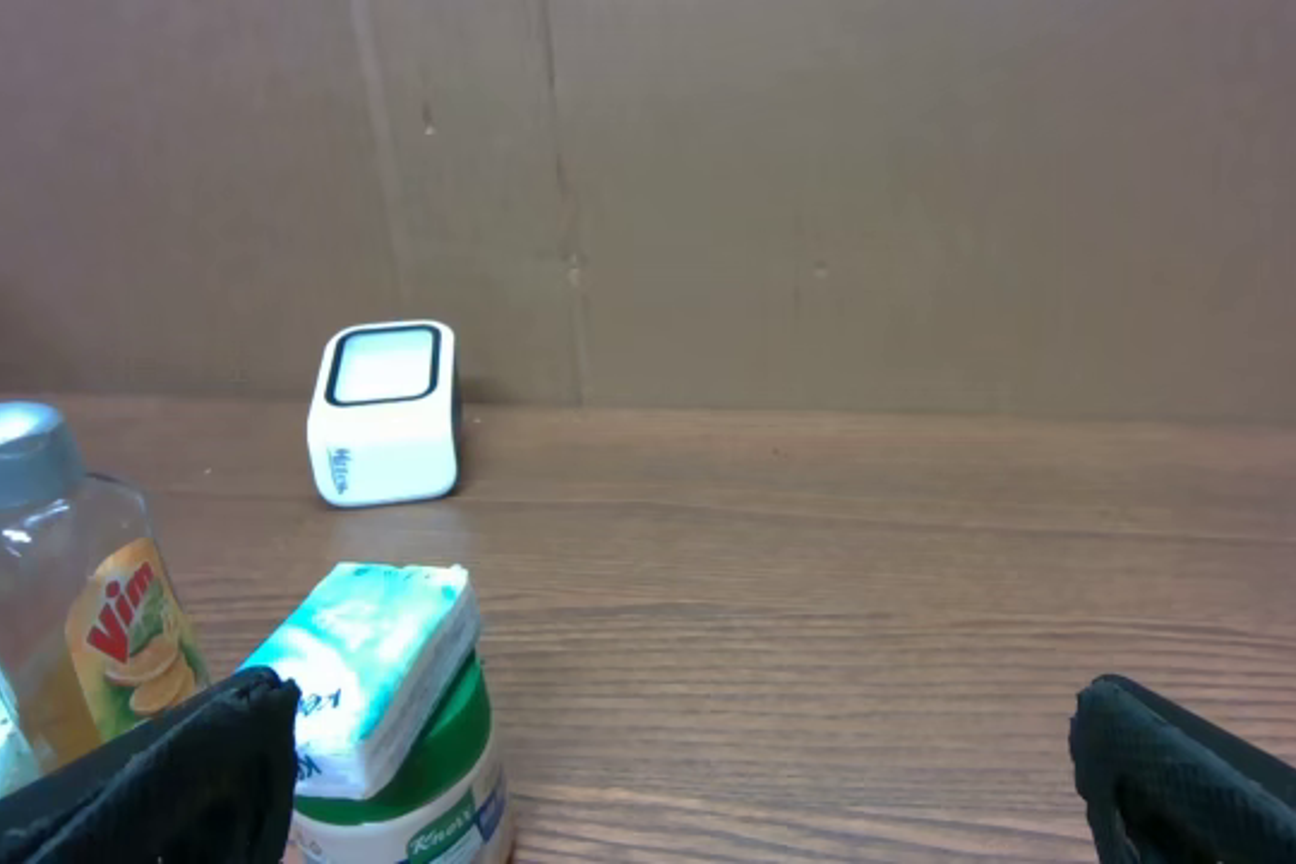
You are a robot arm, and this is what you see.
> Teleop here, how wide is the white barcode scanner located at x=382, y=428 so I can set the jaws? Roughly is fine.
9 centimeters
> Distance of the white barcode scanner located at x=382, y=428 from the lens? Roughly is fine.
49 centimeters
